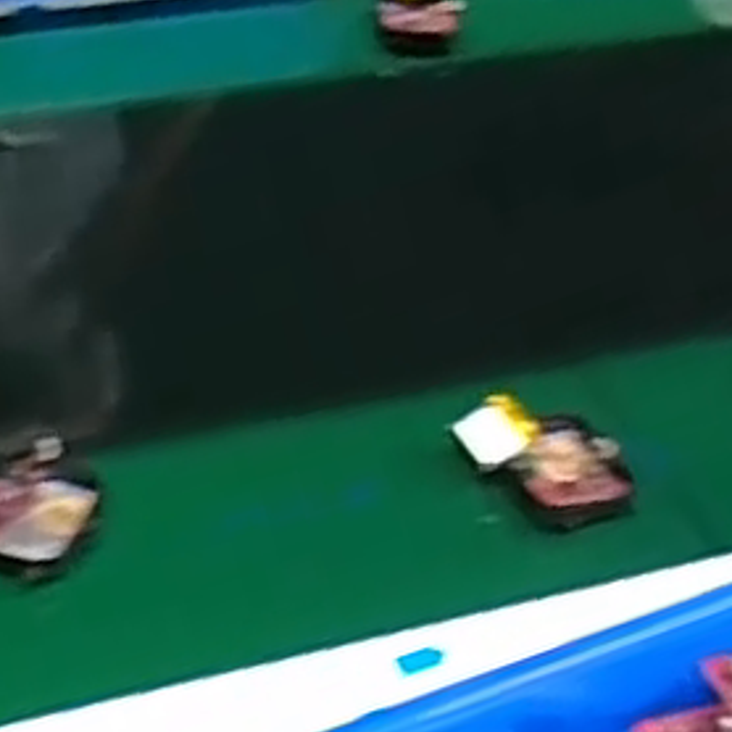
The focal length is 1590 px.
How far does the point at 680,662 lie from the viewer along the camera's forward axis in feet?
1.480

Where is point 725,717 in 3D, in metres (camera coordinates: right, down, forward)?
(0.096, 0.094, 0.442)

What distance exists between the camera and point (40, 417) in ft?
3.186

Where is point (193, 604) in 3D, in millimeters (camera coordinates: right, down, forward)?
(-103, 141, 943)

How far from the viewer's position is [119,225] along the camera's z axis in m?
0.991

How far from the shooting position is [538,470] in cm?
52.4

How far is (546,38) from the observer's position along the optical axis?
89.0cm

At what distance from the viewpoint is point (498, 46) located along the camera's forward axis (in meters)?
0.892

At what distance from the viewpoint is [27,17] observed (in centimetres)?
73.1

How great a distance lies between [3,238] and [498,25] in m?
0.298

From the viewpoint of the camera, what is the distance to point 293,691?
45.5 centimetres

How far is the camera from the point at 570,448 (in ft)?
1.748

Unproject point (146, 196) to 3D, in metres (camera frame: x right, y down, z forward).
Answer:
(-0.140, -0.108, 1.004)
